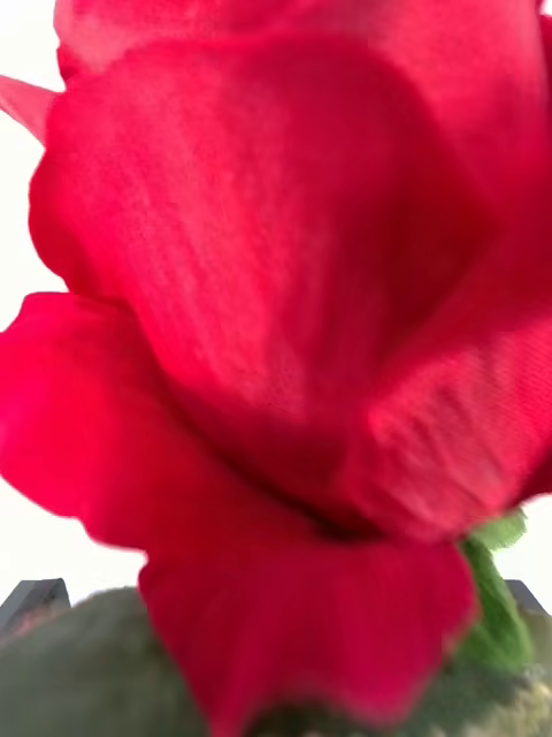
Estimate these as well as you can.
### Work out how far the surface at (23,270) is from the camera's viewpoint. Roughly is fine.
~4 inches.

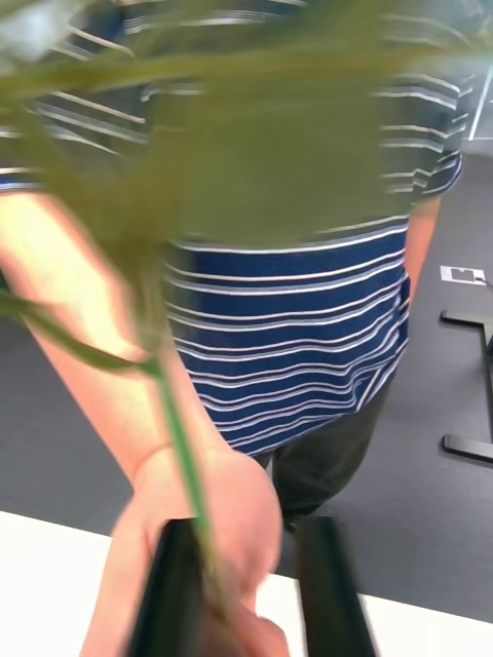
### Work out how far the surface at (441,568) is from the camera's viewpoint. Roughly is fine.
~42 inches.

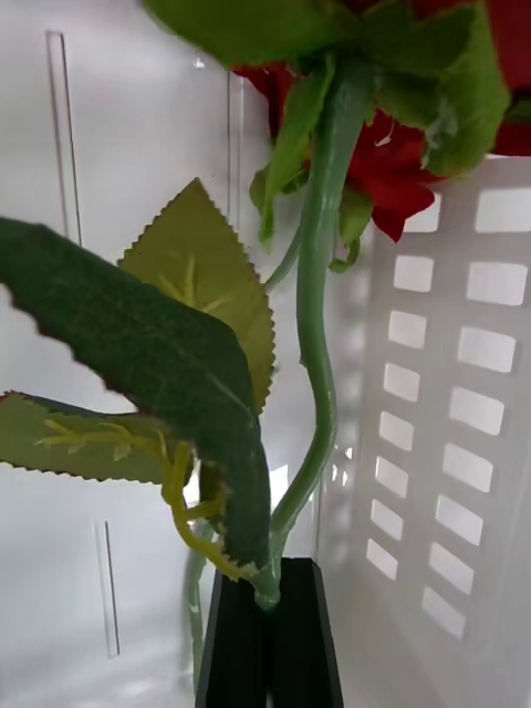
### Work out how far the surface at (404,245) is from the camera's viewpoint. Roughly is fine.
~8 inches.

